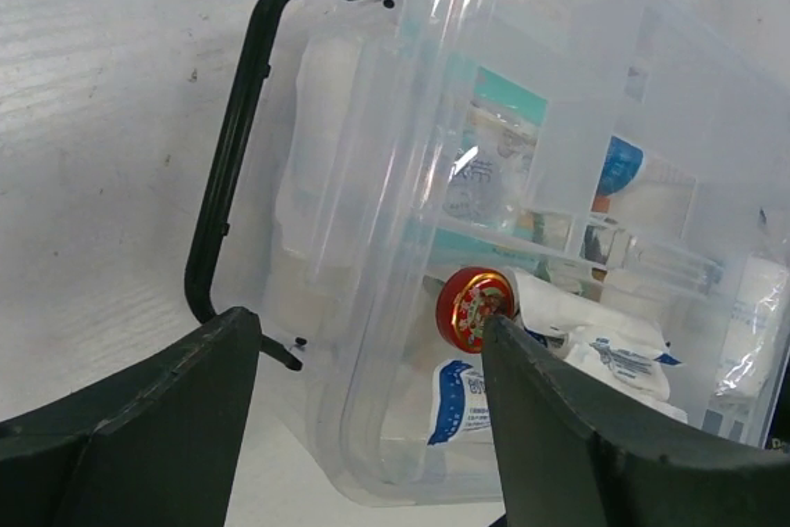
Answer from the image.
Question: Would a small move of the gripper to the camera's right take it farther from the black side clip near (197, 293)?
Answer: yes

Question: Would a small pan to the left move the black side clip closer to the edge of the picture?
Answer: no

